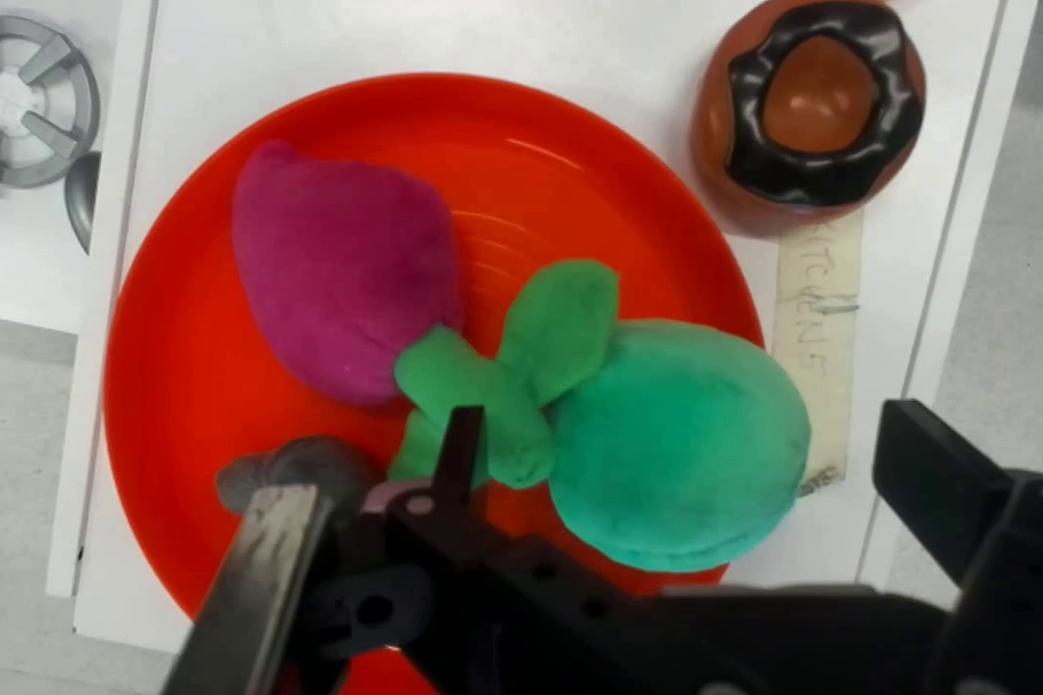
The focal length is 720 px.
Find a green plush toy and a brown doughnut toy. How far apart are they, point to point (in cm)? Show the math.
Green plush toy: pixel (679, 451), depth ~ 15.9 cm
Brown doughnut toy: pixel (817, 103), depth ~ 18.9 cm
Offset in the image plane ~ 9.7 cm
Depth offset = 18.9 - 15.9 = 3.0 cm
Straight-line distance = sqrt(offset in the image plane**2 + depth offset**2) = sqrt(9.7**2 + 3.0**2) = 10.2 cm
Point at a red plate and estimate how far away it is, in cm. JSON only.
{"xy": [163, 294], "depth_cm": 20.4}
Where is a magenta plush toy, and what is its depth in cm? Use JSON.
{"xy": [344, 274], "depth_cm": 17.3}
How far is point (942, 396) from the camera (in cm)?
109.6
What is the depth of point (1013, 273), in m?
1.08
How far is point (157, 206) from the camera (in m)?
0.21
